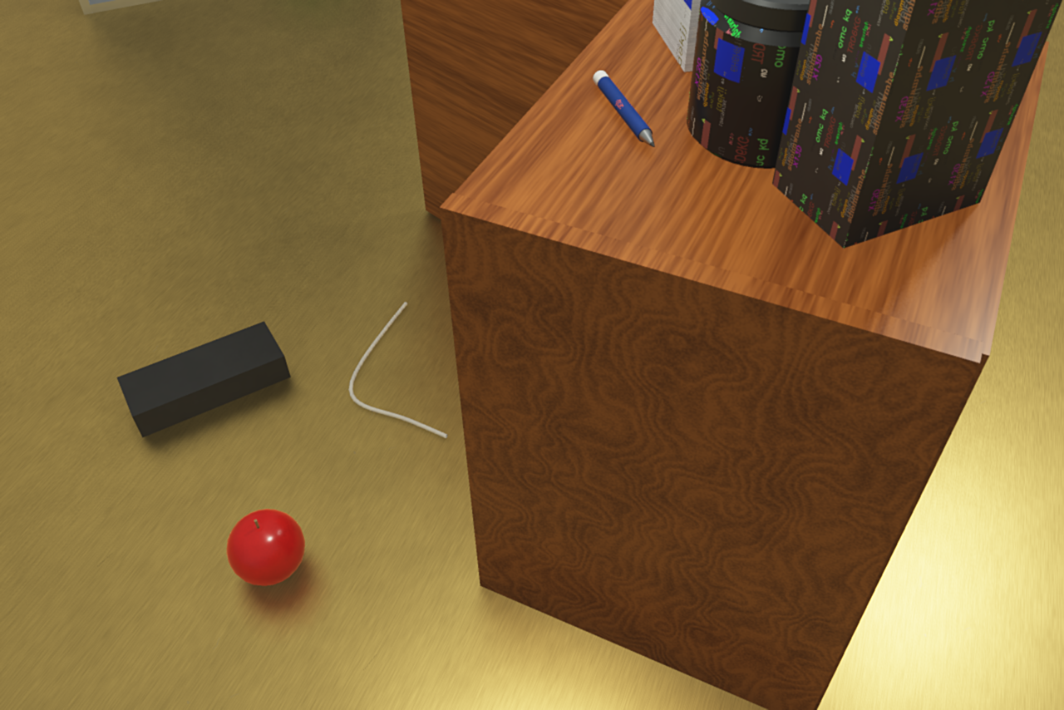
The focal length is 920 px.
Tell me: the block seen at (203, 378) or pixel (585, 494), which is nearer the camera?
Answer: Pixel (585, 494)
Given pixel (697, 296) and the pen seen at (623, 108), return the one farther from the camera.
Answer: The pen seen at (623, 108)
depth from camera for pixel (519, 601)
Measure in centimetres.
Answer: ~78.6cm
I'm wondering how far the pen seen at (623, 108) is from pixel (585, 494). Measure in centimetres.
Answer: ~25.8cm
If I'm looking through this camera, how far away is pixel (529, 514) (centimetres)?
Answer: ~68.4cm
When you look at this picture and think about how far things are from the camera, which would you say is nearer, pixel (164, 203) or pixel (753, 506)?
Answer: Pixel (753, 506)
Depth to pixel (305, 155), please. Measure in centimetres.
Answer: ~127.1cm
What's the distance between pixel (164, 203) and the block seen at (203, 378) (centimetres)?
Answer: ~37.5cm
